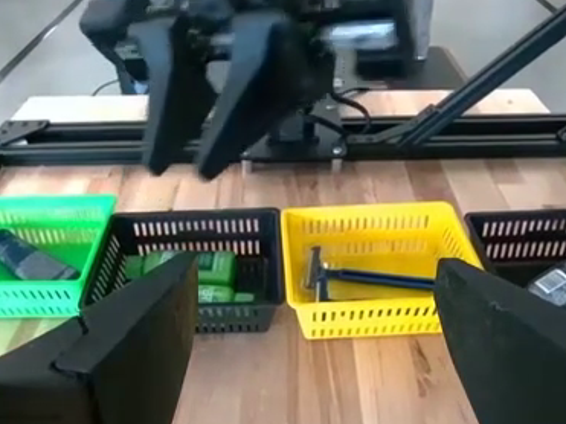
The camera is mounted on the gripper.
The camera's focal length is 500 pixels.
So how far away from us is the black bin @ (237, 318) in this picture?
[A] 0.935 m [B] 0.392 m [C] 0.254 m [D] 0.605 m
[B]
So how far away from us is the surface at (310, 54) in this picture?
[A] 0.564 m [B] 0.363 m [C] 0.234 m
[C]
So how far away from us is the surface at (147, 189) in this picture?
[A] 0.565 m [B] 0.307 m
[A]
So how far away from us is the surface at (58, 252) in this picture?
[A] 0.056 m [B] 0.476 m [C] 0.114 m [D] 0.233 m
[B]
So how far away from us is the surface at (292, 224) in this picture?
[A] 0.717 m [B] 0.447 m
[B]
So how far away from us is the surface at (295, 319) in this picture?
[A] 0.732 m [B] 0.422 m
[B]
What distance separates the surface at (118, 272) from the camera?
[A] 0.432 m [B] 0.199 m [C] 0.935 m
[A]
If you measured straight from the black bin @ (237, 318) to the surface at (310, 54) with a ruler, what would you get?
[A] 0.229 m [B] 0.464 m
[A]
